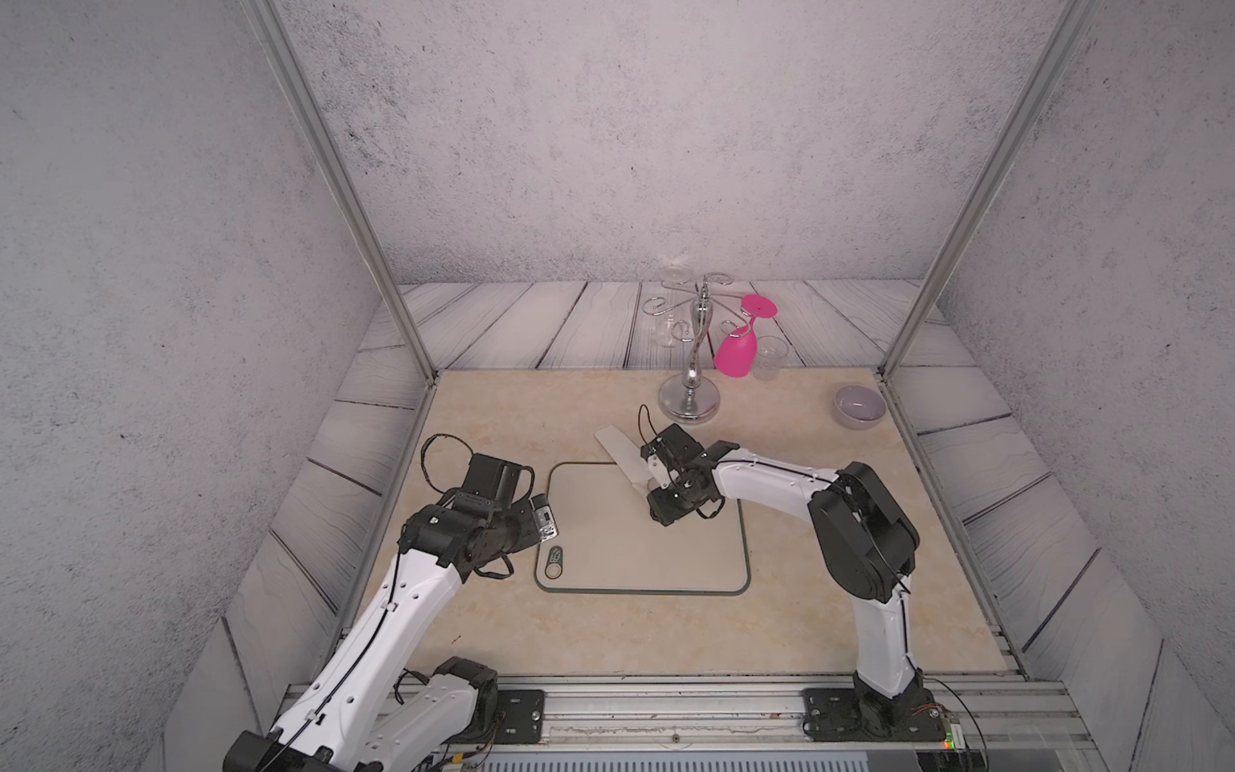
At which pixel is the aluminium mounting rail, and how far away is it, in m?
(729, 712), 0.758 m
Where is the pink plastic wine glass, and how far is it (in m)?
(735, 356), 1.050 m
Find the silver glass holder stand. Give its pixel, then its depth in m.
(709, 305), 0.961 m
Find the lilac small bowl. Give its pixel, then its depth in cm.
(857, 406), 111.5 cm
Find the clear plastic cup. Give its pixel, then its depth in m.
(771, 350), 1.221 m
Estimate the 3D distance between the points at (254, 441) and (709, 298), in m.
0.782
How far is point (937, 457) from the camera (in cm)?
109.7
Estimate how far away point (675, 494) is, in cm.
83.2
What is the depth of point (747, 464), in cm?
66.3
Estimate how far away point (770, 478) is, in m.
0.619
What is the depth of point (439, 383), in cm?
124.0
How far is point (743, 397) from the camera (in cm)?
117.9
